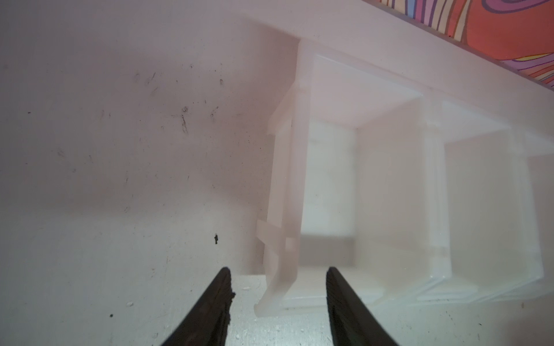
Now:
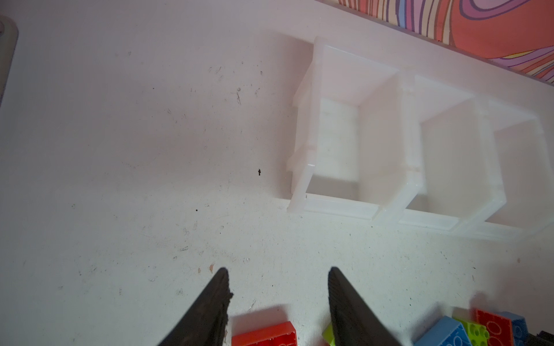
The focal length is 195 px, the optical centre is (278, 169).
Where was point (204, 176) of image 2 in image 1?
[125, 257]
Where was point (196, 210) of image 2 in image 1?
[112, 315]
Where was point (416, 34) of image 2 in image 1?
[426, 26]
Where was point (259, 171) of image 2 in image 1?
[215, 238]
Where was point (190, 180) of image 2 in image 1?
[101, 267]
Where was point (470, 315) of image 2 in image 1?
out of view
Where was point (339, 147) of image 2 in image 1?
[331, 189]
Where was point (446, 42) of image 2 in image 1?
[457, 38]
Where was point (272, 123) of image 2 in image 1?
[237, 161]
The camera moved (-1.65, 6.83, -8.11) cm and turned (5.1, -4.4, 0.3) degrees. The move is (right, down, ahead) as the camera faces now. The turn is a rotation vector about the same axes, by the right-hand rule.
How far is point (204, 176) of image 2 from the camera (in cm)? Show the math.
Match in image 1: (125, 257)
Lens distortion: small
With the camera's turn undone = (125, 257) rotated by (-5.1, 4.4, -0.3) degrees = (142, 274)
Shift in y = 274 - 176 = 98 px
Pixels from centre = 274 - 169 = 105 px
Depth = (focal length × move down - pixels from centre × move ahead) / shift = (195 × 6.83 - 105 × (-8.11)) / 98 = (1331.85 - (-851.55)) / 98 = 2183.4 / 98 = 22.3 cm
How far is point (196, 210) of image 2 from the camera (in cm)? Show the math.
Match in image 1: (112, 315)
Lens distortion: small, but non-square pixels can throw off triangulation
Estimated depth ≈ 22.0 cm
